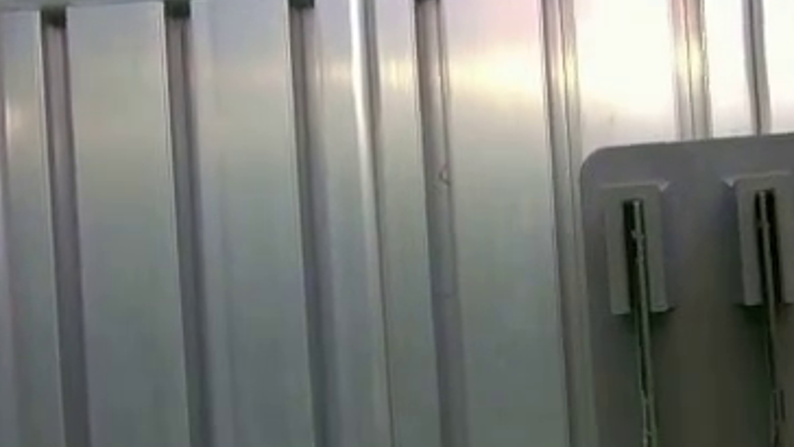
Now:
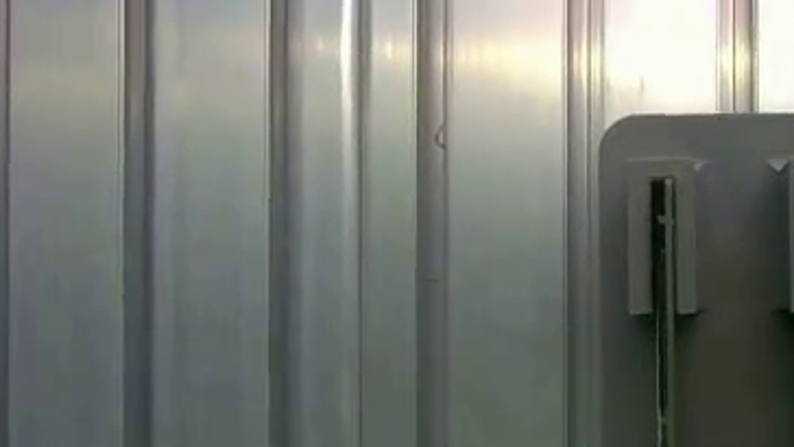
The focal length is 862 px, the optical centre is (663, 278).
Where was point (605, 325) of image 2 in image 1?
[593, 325]
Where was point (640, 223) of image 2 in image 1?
[616, 239]
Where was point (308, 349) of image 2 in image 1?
[342, 362]
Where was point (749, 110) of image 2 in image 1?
[704, 134]
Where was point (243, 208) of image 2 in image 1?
[279, 245]
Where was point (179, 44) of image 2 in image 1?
[216, 109]
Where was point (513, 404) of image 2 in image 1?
[520, 397]
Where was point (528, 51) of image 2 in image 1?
[514, 95]
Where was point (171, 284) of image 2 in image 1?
[222, 314]
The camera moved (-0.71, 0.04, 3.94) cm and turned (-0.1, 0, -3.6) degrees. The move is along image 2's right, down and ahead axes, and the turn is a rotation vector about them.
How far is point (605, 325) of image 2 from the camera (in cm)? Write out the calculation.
Same point in image 1: (593, 325)
Lens distortion: small
With the camera's turn undone = (593, 325) rotated by (0.1, 0, 3.6) degrees = (590, 319)
Shift in x = 590 - 605 = -15 px
Pixels from centre = 590 - 663 = -73 px
Depth = (focal length · move right - pixels from centre · move ahead) / shift = (862 · (-0.71) - (-73) · 3.94) / (-15) = (-612.02 - (-287.62)) / (-15) = -324.4 / (-15) = 21.6 cm
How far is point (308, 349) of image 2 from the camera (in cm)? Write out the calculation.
Same point in image 1: (342, 362)
Lens distortion: small
With the camera's turn undone = (342, 362) rotated by (0.1, 0, 3.6) degrees = (337, 340)
Shift in x = 337 - 308 = 29 px
Pixels from centre = 337 - 663 = -326 px
Depth = (focal length · move right - pixels from centre · move ahead) / shift = (862 · (-0.71) - (-326) · 3.94) / 29 = (-612.02 - (-1284.44)) / 29 = 672.42 / 29 = 23.2 cm
